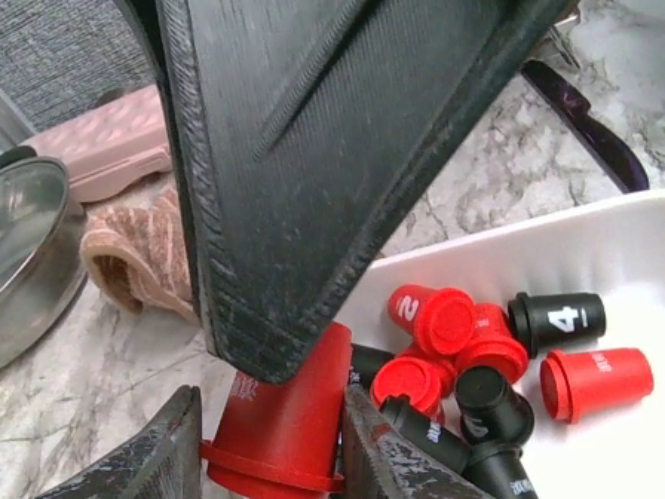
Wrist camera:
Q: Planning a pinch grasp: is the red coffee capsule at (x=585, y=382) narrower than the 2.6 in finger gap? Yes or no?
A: Yes.
